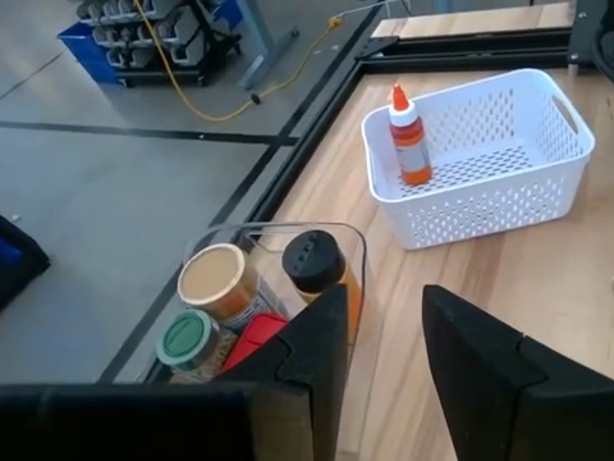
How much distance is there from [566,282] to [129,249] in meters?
1.974

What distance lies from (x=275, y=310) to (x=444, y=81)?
43.0 cm

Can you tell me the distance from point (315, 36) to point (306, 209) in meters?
2.677

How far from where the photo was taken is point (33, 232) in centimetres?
239.7

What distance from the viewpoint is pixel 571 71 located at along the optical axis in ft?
1.635

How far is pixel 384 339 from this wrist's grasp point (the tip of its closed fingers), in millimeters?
275

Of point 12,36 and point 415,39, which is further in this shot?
point 12,36

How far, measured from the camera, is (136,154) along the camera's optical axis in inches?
101.95

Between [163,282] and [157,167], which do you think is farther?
[157,167]

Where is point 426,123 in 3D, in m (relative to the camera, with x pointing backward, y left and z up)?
(-0.452, -0.134, 0.119)

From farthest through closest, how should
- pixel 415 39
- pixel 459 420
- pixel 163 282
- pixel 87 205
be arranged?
1. pixel 87 205
2. pixel 163 282
3. pixel 415 39
4. pixel 459 420

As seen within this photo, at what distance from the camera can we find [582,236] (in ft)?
1.177

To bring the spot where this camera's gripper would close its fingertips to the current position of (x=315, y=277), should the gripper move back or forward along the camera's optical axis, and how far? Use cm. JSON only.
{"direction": "forward", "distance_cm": 19.0}

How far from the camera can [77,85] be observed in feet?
12.134

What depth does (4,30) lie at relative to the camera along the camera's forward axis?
4985 mm

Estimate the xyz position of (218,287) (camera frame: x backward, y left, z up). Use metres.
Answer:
(-0.323, 0.066, -0.043)

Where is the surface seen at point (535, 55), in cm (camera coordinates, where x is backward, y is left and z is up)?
(-52.7, -30.7, 23.6)

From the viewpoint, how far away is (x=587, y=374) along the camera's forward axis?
0.186 feet

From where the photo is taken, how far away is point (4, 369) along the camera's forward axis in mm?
1781

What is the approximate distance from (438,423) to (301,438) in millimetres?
299

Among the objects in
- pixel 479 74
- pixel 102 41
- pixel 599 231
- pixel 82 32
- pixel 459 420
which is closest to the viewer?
pixel 459 420

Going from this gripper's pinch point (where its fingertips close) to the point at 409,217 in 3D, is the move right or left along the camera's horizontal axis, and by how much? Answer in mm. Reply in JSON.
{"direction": "right", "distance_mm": 72}

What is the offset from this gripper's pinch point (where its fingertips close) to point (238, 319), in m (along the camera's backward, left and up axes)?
(-0.221, 0.074, -0.049)

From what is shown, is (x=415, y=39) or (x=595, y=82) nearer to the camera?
(x=595, y=82)

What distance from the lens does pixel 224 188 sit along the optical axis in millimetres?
2071

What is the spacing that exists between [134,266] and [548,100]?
6.064ft

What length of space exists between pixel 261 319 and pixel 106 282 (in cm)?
180.9
